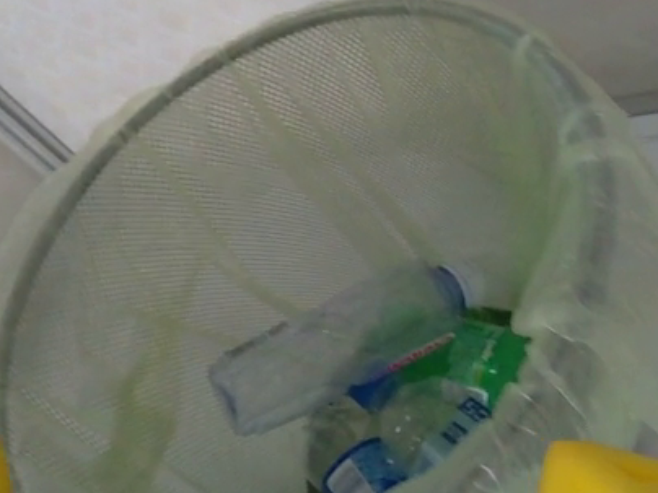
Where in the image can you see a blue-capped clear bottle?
(337, 340)

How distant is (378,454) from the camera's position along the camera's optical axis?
41.8 cm

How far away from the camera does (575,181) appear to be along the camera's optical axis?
193 millimetres

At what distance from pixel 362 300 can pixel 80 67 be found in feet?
1.479

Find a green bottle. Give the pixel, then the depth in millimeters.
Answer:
(466, 358), 421 millimeters

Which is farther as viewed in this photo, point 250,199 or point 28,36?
point 28,36

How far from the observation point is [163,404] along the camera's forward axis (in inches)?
14.22

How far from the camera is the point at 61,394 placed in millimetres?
293

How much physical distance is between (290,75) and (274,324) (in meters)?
0.169

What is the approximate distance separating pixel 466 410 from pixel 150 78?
1.572 ft

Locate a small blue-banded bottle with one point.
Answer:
[375, 464]

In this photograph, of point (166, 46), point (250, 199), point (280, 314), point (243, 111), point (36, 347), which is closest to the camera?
point (36, 347)

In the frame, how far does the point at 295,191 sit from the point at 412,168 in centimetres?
7.2

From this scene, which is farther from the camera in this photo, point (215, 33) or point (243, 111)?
point (215, 33)

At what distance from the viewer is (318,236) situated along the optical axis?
418 millimetres

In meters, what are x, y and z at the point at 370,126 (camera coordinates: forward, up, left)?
(0.350, 0.066, -0.022)

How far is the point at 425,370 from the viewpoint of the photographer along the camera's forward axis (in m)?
0.424

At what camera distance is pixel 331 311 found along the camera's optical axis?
1.349 ft

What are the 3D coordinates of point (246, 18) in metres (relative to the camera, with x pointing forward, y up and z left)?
(0.571, 0.207, 0.075)

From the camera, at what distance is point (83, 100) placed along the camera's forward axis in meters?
0.732
